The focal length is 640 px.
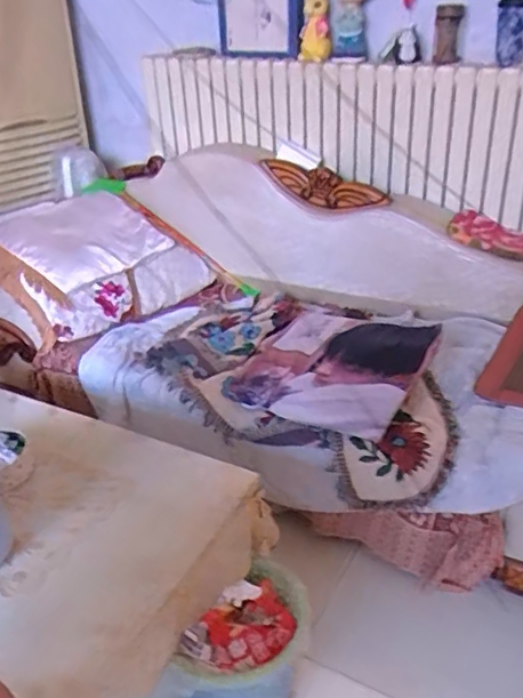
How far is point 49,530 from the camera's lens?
43.71 inches

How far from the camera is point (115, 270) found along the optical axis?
1.931m

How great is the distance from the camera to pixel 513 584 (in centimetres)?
141.1

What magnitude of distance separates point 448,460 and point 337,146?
1051 millimetres

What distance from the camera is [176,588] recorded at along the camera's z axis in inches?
39.40

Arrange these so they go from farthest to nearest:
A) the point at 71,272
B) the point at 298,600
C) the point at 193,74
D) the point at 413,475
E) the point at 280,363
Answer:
the point at 193,74, the point at 71,272, the point at 280,363, the point at 413,475, the point at 298,600

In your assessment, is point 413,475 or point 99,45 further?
point 99,45

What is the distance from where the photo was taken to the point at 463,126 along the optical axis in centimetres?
186.4

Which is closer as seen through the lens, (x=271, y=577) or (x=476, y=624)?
(x=271, y=577)

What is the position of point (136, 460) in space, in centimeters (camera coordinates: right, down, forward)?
(-25.1, 22.5, 128.5)

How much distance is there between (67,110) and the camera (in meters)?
2.247

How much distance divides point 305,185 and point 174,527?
1.200m

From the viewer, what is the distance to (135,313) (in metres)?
1.917

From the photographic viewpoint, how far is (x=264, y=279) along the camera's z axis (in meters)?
2.136

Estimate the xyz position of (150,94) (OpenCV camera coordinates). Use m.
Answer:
(-0.376, -0.859, 2.208)

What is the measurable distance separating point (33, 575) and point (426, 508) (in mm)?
814

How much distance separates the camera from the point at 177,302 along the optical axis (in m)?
2.047

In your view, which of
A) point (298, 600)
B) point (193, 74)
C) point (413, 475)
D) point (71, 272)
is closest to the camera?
point (298, 600)

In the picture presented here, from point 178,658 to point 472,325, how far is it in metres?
1.173

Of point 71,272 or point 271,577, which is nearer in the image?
point 271,577

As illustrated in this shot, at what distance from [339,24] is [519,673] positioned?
1657mm

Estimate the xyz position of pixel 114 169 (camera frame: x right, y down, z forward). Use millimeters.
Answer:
(-525, -640, 2330)

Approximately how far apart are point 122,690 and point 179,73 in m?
1.805
